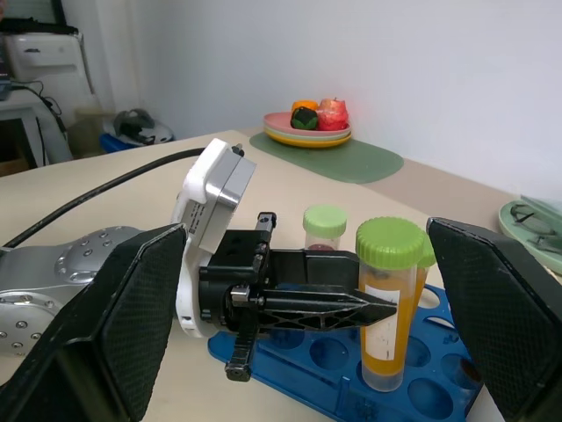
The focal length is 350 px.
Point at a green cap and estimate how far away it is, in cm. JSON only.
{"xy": [389, 243], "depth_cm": 17.5}
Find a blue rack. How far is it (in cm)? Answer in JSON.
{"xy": [313, 367], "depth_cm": 23.5}
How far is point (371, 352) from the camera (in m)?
0.208
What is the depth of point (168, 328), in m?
0.087
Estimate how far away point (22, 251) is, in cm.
21.8
